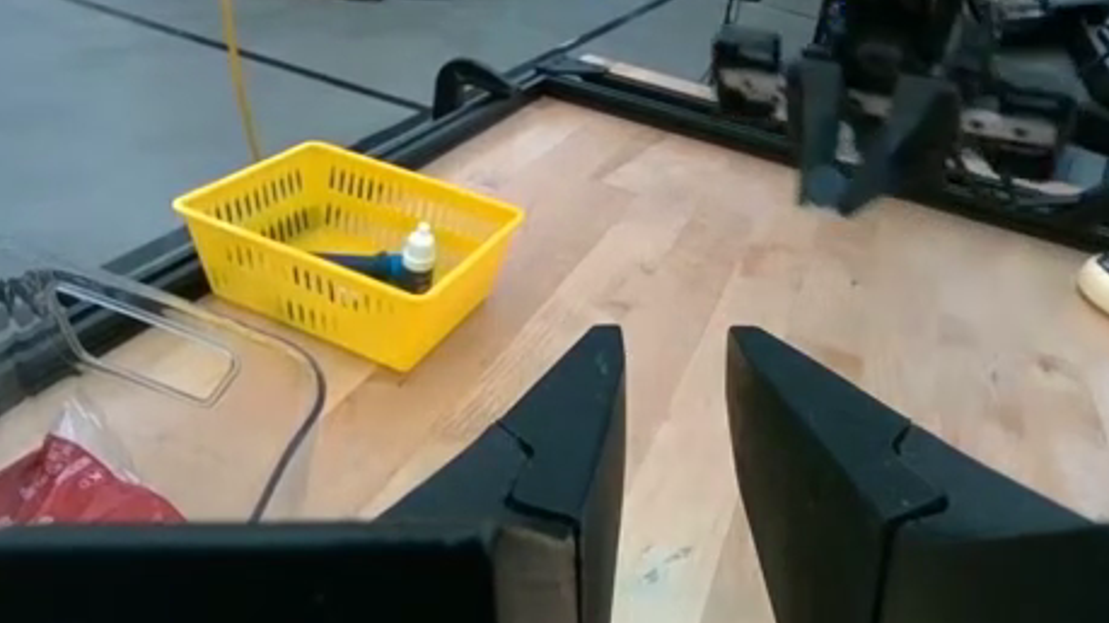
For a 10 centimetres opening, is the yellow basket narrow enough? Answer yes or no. no
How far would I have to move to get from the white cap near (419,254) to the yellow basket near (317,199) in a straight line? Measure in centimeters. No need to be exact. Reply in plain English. ~10 centimetres
